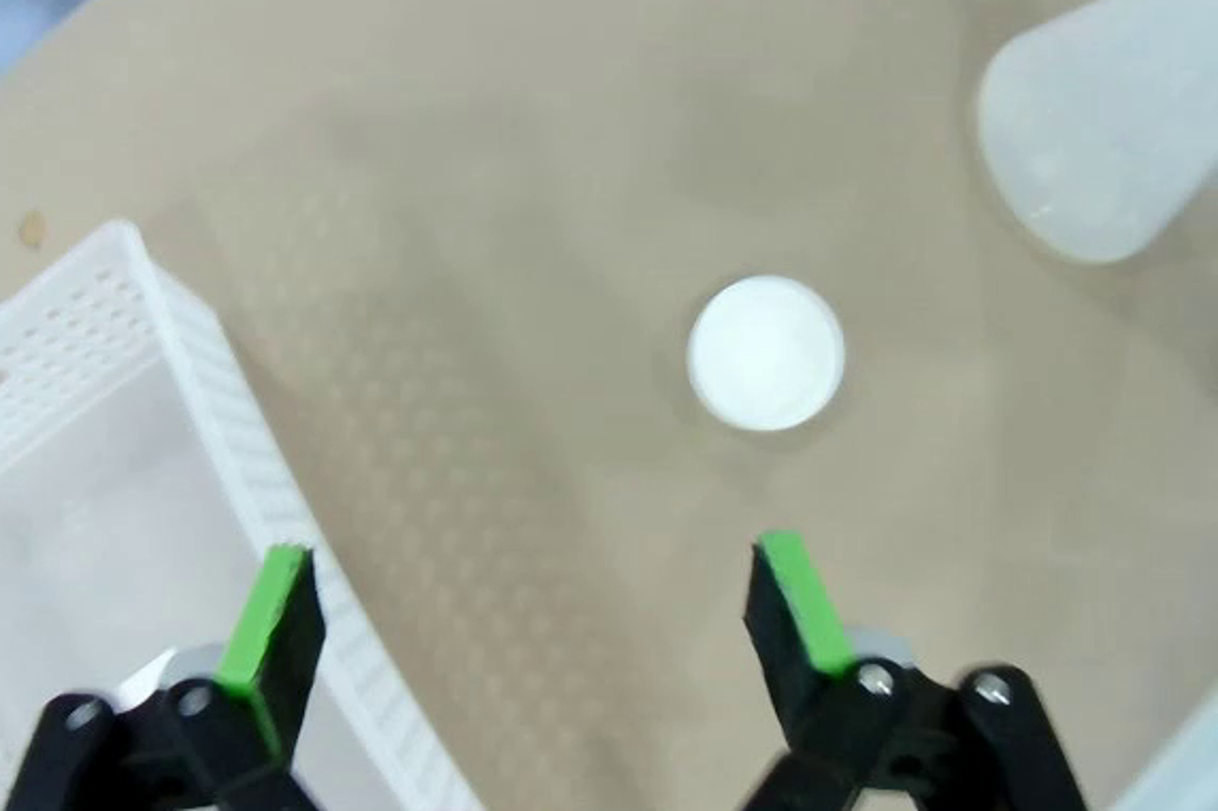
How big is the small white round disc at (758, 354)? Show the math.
Physical span ≈ 5.6 cm
Opposite edges: (688, 354), (844, 354)
Apparent span = 844 − 688 = 156 px
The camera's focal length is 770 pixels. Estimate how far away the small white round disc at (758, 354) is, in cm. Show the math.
Depth = focal length × physical span / apparent span = 770 × 5.6 / 156 = 27.6 cm
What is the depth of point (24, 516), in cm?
27.0
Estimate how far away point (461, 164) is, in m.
0.286
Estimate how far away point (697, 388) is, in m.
0.265
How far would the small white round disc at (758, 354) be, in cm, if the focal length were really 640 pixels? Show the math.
Depth = focal length × physical span / apparent span = 640 × 5.6 / 156 = 23.0 cm
